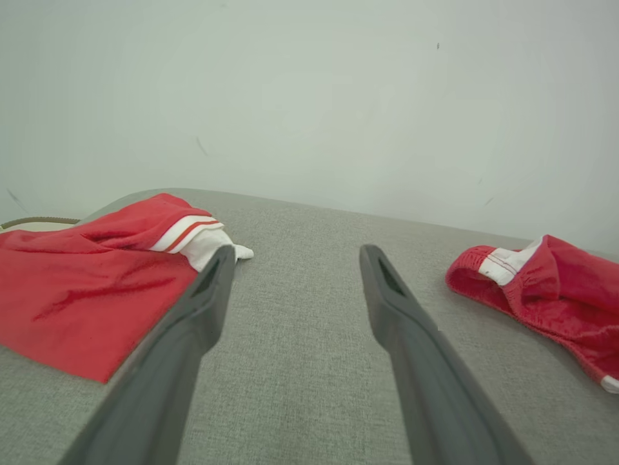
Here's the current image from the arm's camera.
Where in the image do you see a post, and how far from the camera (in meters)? Not in this picture
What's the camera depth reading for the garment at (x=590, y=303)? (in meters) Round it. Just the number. 0.27
